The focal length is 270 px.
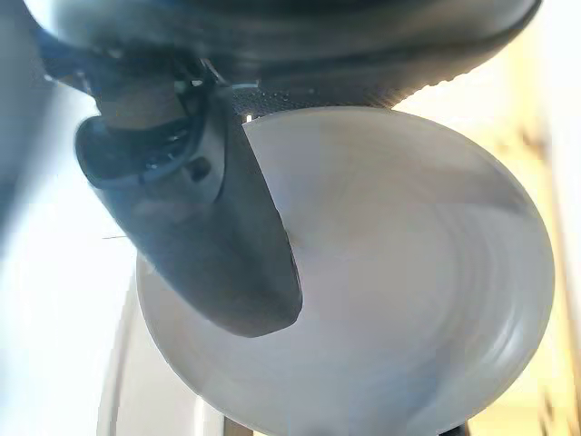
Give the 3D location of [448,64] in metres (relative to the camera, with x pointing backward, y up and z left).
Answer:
(-0.062, 0.037, -0.036)

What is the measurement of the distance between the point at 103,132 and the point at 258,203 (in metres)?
0.027

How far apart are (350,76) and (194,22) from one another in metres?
0.032

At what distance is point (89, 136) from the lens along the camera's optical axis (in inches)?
1.53

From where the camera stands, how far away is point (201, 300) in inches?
2.39

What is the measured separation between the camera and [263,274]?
2.47 inches

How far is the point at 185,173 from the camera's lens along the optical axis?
0.126ft

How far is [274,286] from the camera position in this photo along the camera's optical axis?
0.069 metres

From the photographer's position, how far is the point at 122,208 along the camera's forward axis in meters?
0.039

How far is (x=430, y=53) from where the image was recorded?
0.056 meters

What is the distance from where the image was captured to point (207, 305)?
0.208 ft

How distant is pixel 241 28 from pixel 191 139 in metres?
0.018

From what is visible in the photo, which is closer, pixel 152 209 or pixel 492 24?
pixel 152 209

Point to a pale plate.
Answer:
(389, 290)

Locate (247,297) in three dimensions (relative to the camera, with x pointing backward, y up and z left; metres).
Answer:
(-0.065, -0.017, 0.010)
